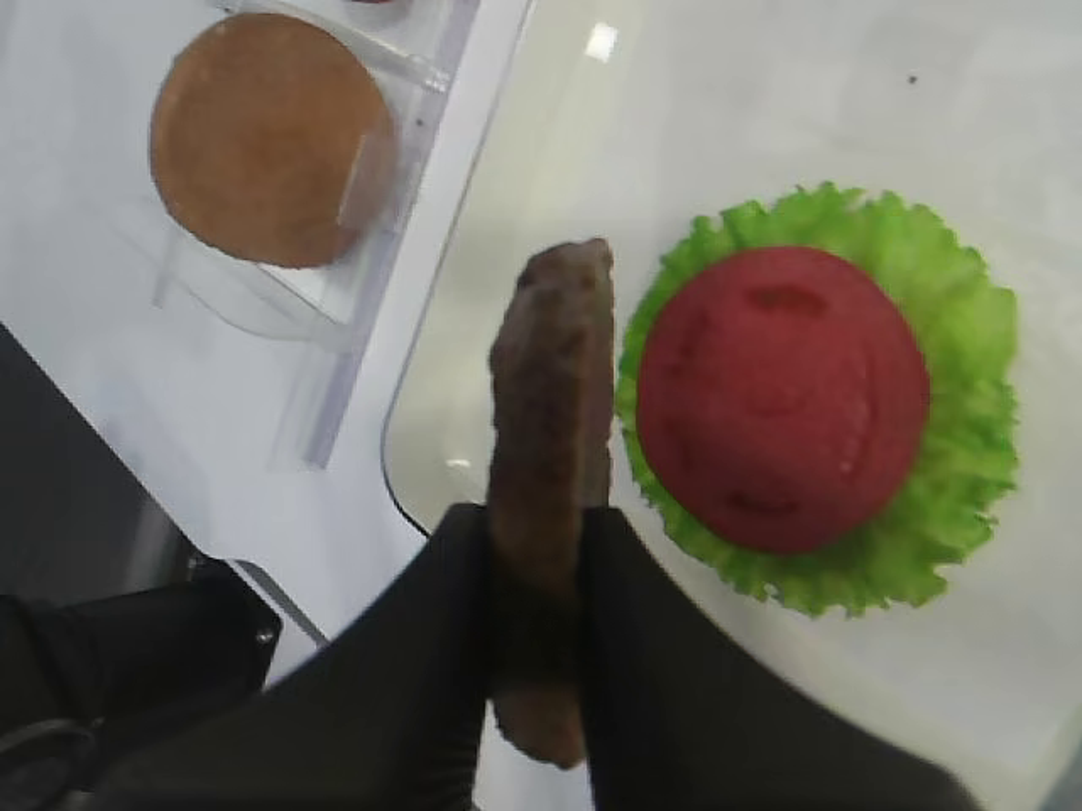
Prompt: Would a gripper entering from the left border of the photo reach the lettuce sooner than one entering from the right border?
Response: no

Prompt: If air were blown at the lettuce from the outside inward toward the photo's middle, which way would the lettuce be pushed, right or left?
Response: left

